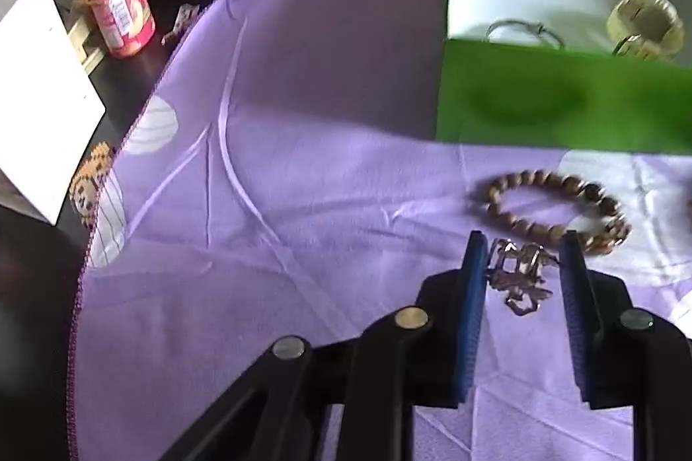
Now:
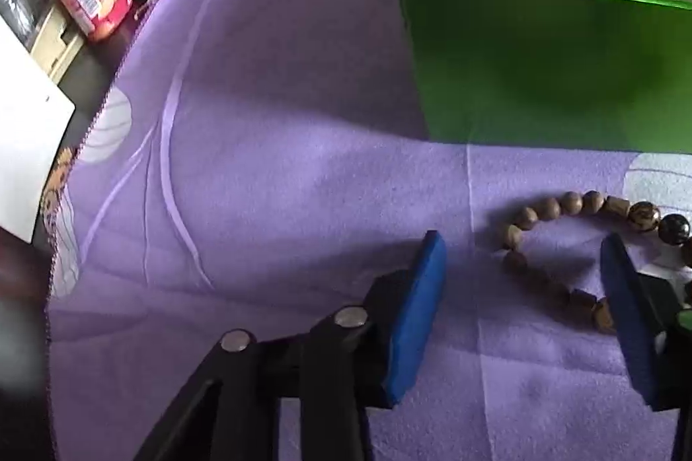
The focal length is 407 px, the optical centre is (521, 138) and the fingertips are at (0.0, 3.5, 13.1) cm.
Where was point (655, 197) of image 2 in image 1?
[580, 175]
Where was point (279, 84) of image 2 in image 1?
[320, 102]
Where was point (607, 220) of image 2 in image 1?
[549, 187]
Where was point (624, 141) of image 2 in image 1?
[559, 142]
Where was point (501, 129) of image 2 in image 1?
[480, 134]
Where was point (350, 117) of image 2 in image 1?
[378, 126]
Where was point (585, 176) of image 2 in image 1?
[534, 163]
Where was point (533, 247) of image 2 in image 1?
[505, 201]
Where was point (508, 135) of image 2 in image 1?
[485, 137]
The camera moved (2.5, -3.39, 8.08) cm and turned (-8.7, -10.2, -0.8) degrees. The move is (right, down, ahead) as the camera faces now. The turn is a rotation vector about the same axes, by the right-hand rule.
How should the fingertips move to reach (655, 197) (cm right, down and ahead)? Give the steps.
Match in image 1: (580, 175)
Lens distortion: small
Corrected for the turn = (580, 175) rotated by (8.7, 10.2, 0.8) degrees = (657, 115)
Shift in y = 115 - 197 = -82 px
Pixels from centre = 115 - 138 = -23 px
Depth = (focal length · move down - pixels from centre · move ahead) / shift = (407 · (-3.39) - (-23) · 8.08) / (-82) = (-1379.73 - (-185.84)) / (-82) = -1193.89 / (-82) = 14.6 cm
Right of the camera ≈ 5.0 cm
Down from the camera ≈ 2.2 cm
Offset = (right, down, depth) - fingertips = (5.0, 2.2, 14.6) - (0.0, 3.5, 13.1) = (5.0, -1.3, 1.5) cm
Is that point where the fingertips would close? no
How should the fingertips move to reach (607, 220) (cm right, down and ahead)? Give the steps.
Match in image 1: (549, 187)
Lens distortion: small
Corrected for the turn = (549, 187) rotated by (8.7, 10.2, 0.8) degrees = (623, 126)
Shift in y = 126 - 220 = -94 px
Pixels from centre = 126 - 138 = -12 px
Depth = (focal length · move down - pixels from centre · move ahead) / shift = (407 · (-3.39) - (-12) · 8.08) / (-94) = (-1379.73 - (-96.96)) / (-94) = -1282.77 / (-94) = 13.6 cm
Right of the camera = (x - centre x) · depth / focal length = (607 - 521) · 13.6 / 407 = 2.9 cm
Down from the camera = (y - centre y) · depth / focal length = (220 - 138) · 13.6 / 407 = 2.7 cm
Offset = (right, down, depth) - fingertips = (2.9, 2.7, 13.6) - (0.0, 3.5, 13.1) = (2.9, -0.8, 0.5) cm
Is that point where the fingertips would close? maybe
